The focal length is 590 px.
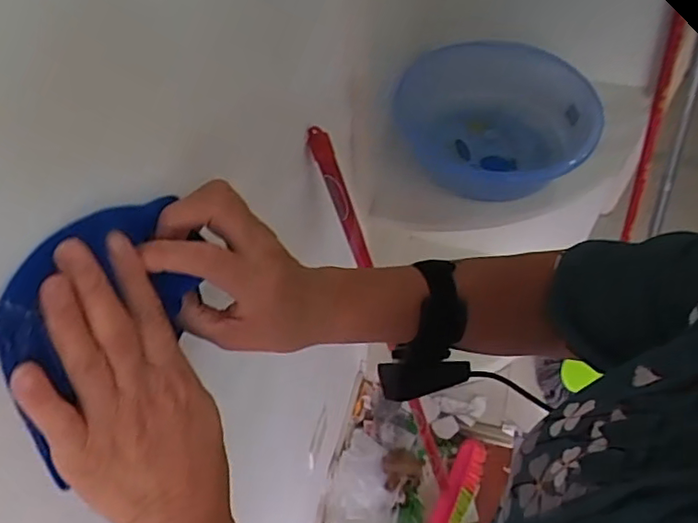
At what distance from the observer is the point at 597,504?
25.0 centimetres

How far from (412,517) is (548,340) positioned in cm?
102.0

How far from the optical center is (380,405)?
1477 mm

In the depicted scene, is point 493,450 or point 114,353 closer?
point 114,353

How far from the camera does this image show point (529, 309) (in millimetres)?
453

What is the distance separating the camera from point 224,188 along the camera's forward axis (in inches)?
13.99

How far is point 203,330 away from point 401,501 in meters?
1.132

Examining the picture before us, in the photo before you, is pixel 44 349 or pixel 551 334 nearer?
pixel 44 349

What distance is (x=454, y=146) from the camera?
105.3 centimetres

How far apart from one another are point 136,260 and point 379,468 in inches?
48.17

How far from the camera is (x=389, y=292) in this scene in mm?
433

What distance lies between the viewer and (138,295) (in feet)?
1.034

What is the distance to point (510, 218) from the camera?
3.300 ft

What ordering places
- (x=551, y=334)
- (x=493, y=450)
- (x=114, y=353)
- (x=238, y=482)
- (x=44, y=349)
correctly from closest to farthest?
(x=44, y=349)
(x=114, y=353)
(x=551, y=334)
(x=238, y=482)
(x=493, y=450)

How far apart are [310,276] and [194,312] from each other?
0.278 ft

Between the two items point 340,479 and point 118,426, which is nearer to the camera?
point 118,426

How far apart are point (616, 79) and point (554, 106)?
133mm

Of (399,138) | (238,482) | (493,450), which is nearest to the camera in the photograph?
(399,138)

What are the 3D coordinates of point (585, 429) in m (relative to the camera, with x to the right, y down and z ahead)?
(0.121, 0.086, 0.301)

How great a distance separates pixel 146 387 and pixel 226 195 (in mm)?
119

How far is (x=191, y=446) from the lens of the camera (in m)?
0.326

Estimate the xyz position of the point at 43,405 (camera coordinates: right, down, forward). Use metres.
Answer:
(-0.142, 0.067, 0.273)

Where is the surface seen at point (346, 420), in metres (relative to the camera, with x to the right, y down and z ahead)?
(-0.006, 0.389, 1.436)
